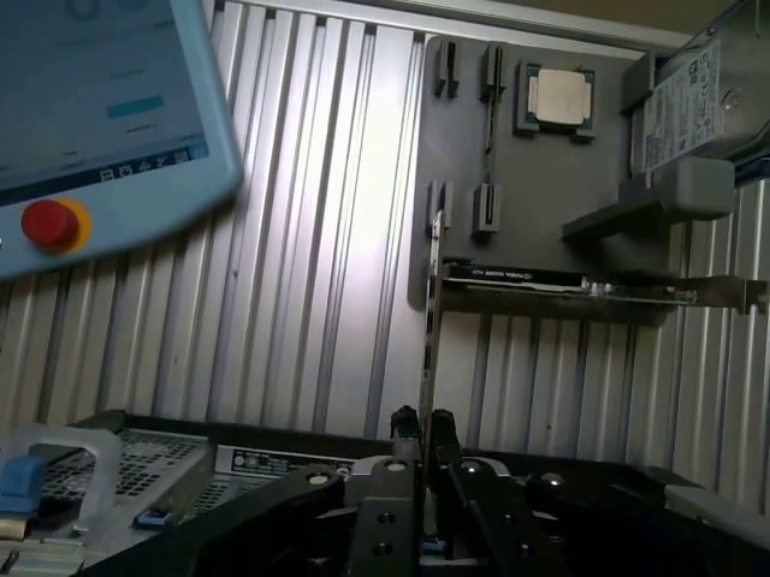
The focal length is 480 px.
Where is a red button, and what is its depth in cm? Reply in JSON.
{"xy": [49, 222], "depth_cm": 29.8}
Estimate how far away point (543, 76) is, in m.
0.36
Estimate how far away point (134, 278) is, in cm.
34.9
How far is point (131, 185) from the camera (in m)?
0.32
